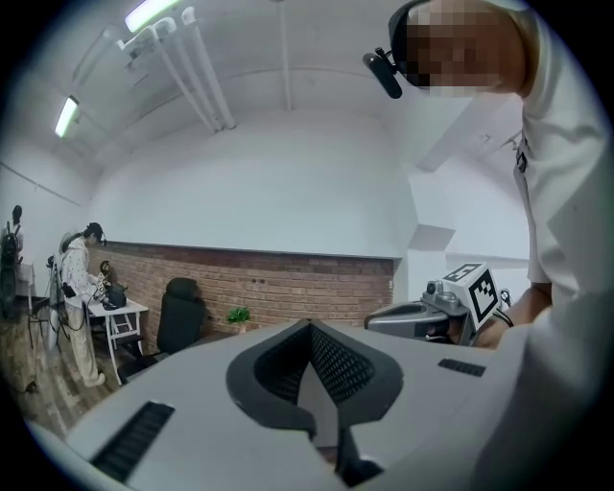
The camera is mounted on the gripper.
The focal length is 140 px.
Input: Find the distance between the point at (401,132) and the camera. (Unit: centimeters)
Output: 103.2 centimetres
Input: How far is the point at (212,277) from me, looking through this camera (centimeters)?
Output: 110.8 centimetres
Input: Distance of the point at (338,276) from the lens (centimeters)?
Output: 110.3 centimetres
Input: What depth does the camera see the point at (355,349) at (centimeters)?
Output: 6.4 centimetres
